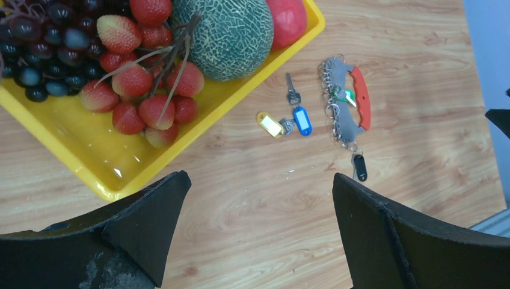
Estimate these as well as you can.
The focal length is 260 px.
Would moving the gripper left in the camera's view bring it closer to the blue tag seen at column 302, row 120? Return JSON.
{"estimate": "no"}
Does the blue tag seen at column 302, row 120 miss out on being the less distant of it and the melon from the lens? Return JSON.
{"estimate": "yes"}
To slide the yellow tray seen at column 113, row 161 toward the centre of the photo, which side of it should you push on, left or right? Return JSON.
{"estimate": "left"}
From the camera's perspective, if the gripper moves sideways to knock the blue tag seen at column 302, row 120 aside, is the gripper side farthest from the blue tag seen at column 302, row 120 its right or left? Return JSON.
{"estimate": "left"}
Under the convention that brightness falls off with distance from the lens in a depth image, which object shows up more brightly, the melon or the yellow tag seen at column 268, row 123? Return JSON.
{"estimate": "the melon"}
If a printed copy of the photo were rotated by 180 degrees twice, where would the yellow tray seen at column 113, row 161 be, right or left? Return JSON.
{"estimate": "left"}
